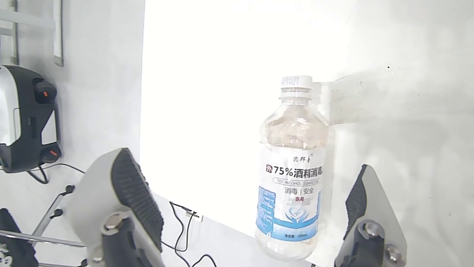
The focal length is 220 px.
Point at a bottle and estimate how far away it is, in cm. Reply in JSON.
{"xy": [293, 137], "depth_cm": 19.7}
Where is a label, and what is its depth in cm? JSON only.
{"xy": [291, 174], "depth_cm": 20.2}
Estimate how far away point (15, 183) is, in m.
2.010
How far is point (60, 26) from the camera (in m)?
1.314
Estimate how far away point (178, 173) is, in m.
0.339
